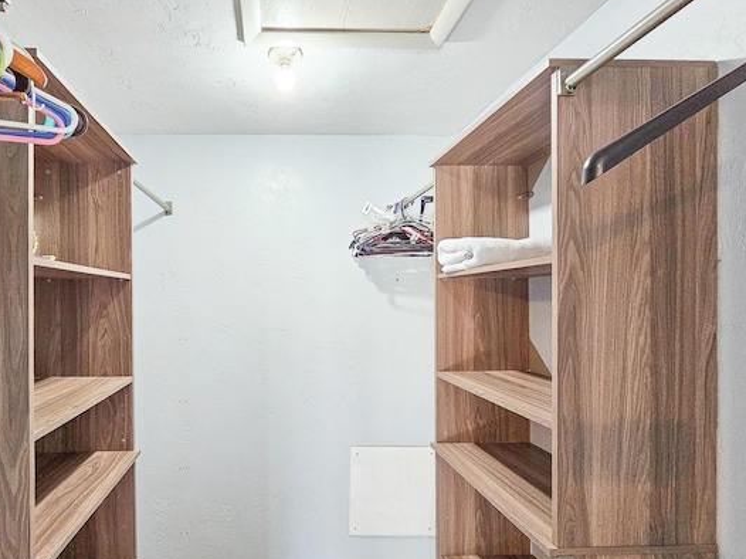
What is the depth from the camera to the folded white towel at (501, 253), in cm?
157.1
